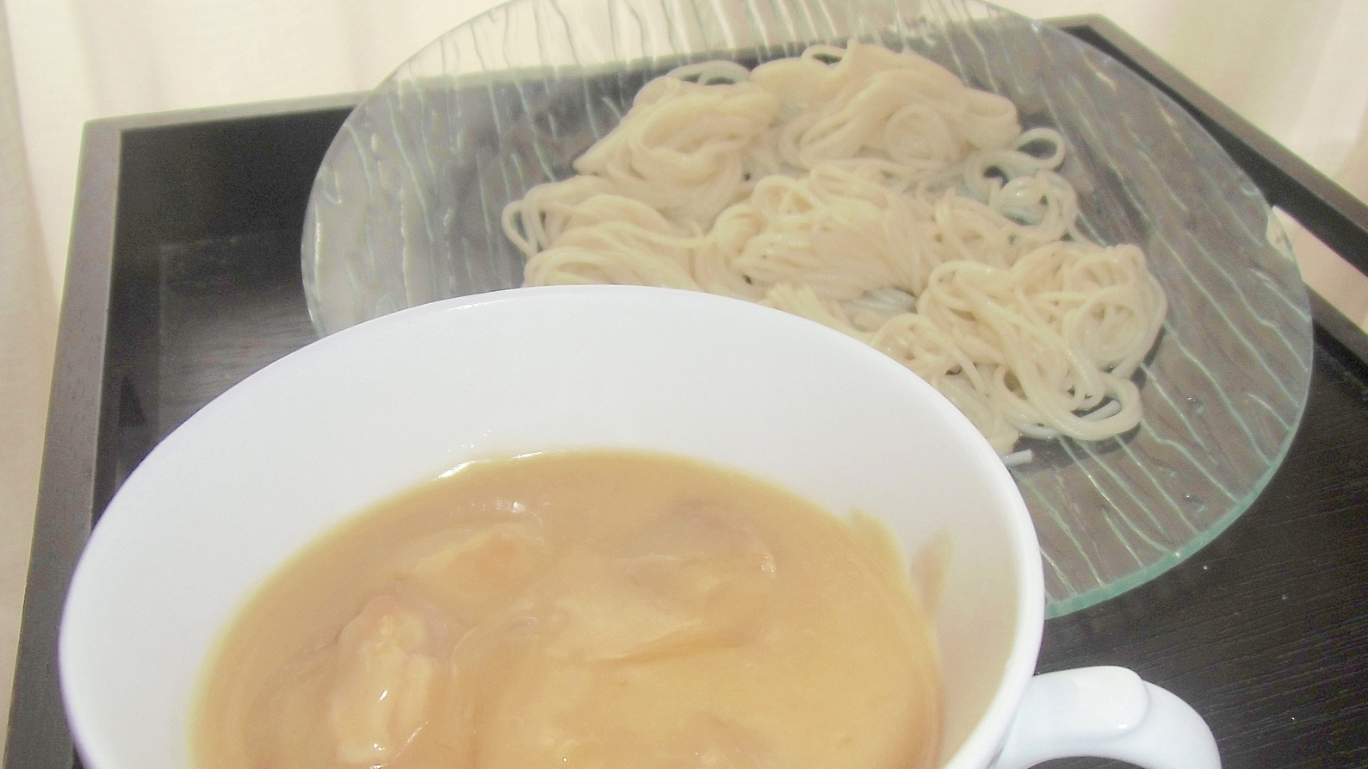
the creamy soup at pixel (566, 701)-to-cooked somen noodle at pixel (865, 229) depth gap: 8.6 inches
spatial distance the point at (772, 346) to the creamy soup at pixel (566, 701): 2.6 inches
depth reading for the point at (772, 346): 10.2 inches
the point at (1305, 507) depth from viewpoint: 14.8 inches
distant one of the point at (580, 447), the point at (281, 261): The point at (281, 261)
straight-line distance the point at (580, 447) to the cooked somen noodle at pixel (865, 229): 7.6 inches
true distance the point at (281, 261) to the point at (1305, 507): 10.2 inches
